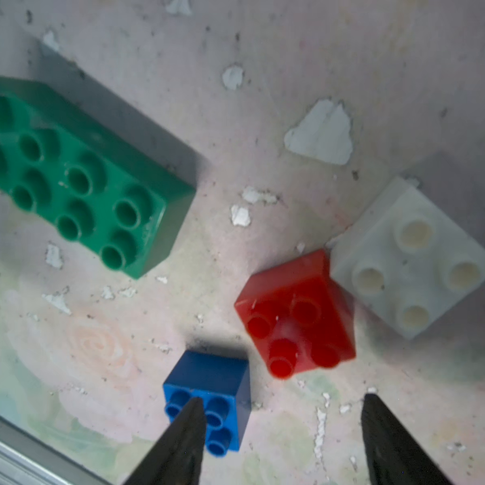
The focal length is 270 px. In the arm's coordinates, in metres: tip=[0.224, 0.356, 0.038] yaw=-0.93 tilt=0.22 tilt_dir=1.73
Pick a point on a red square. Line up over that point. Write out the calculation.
Red square: pixel (293, 310)
Going straight down, the gripper lands at: (287, 351)
Error right in the picture: about 0.005 m
Error up in the picture: about 0.036 m
Picture right, in the arm's axes = (cos(yaw), sin(yaw)) = (cos(-0.93), sin(-0.93)) = (0.598, -0.802)
Picture up, in the arm's axes = (-sin(yaw), cos(yaw)) = (0.802, 0.598)
Move = error right * picture right + error up * picture up = 0.005 * (0.598, -0.802) + 0.036 * (0.802, 0.598) = (0.032, 0.018) m
Goal = tip + move = (0.224, 0.356) + (0.032, 0.018) = (0.256, 0.374) m
Distance to move = sqrt(0.032^2 + 0.018^2) = 0.037 m
Lined up already (within 0.02 m)? 0.037 >= 0.02, so no
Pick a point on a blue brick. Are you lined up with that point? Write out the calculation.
Blue brick: pixel (212, 378)
Going straight down, the gripper lands at: (287, 351)
Error right in the picture: about -0.030 m
Error up in the picture: about -0.008 m
Picture right, in the arm's axes = (cos(yaw), sin(yaw)) = (cos(-0.93), sin(-0.93)) = (0.598, -0.802)
Picture up, in the arm's axes = (-sin(yaw), cos(yaw)) = (0.802, 0.598)
Move = error right * picture right + error up * picture up = -0.030 * (0.598, -0.802) + (-0.008) * (0.802, 0.598) = (-0.024, 0.019) m
Goal = tip + move = (0.224, 0.356) + (-0.024, 0.019) = (0.200, 0.375) m
Distance to move = sqrt((-0.024)^2 + 0.019^2) = 0.031 m
Lined up (within 0.02 m)? 0.031 >= 0.02, so no
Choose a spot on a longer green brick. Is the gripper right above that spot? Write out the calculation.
Longer green brick: pixel (69, 170)
Going straight down, the gripper lands at: (287, 351)
Error right in the picture: about -0.063 m
Error up in the picture: about 0.073 m
Picture right, in the arm's axes = (cos(yaw), sin(yaw)) = (cos(-0.93), sin(-0.93)) = (0.598, -0.802)
Picture up, in the arm's axes = (-sin(yaw), cos(yaw)) = (0.802, 0.598)
Move = error right * picture right + error up * picture up = -0.063 * (0.598, -0.802) + 0.073 * (0.802, 0.598) = (0.021, 0.094) m
Goal = tip + move = (0.224, 0.356) + (0.021, 0.094) = (0.245, 0.450) m
Distance to move = sqrt(0.021^2 + 0.094^2) = 0.096 m
Lined up (within 0.02 m)? 0.096 >= 0.02, so no
